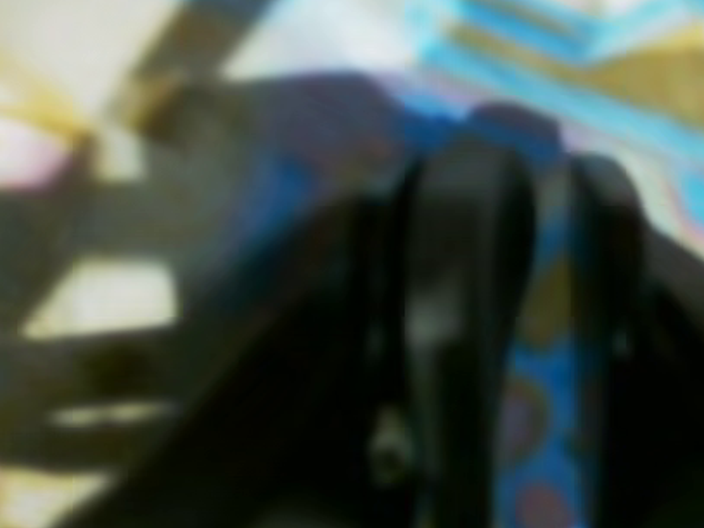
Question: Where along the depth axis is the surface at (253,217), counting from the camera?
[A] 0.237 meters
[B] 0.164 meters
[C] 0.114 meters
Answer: [C] 0.114 meters

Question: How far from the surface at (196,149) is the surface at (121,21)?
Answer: 0.015 meters

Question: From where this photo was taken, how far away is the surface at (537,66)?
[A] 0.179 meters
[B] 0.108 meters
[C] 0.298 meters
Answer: [B] 0.108 meters

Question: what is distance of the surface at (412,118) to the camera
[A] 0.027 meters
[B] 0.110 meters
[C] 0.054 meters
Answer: [B] 0.110 meters

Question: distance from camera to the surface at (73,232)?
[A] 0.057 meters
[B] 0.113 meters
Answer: [B] 0.113 meters

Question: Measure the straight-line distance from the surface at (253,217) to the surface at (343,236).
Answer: 0.010 meters

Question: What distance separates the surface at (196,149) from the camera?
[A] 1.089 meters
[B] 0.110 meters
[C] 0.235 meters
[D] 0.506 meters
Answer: [B] 0.110 meters

